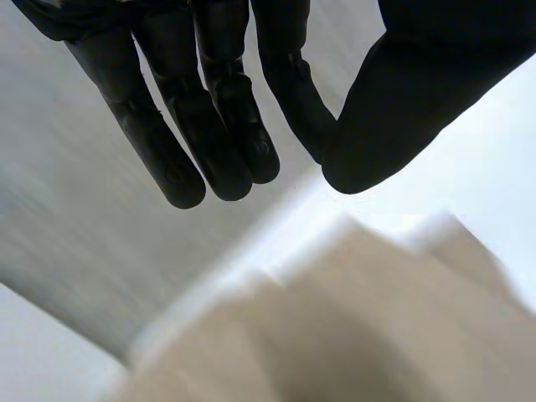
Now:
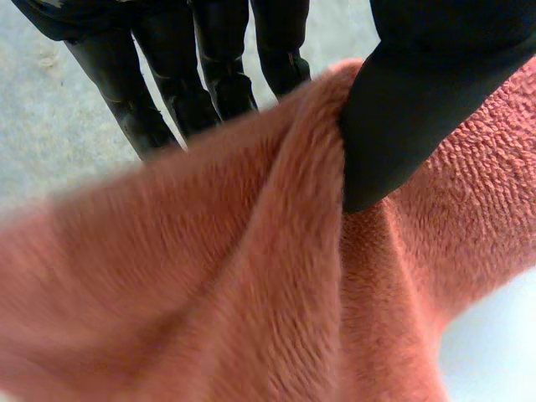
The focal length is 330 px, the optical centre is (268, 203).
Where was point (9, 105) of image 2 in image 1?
[45, 96]
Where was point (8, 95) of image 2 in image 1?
[39, 85]
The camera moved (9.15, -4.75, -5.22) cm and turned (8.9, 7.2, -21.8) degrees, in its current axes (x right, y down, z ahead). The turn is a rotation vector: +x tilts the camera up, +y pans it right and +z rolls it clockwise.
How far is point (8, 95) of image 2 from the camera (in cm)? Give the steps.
Match in image 1: (39, 85)
Lens distortion: small
Without the rotation = (39, 85) rotated by (-8.9, -7.2, 21.8) degrees = (45, 47)
Shift in y = 47 - 95 = -48 px
Pixels from centre = 47 - 203 = -156 px
Depth = (focal length · move down - pixels from centre · move ahead) / shift = (330 · (-4.75) - (-156) · (-5.22)) / (-48) = (-1567.5 - 814.32) / (-48) = -2381.82 / (-48) = 49.6 cm
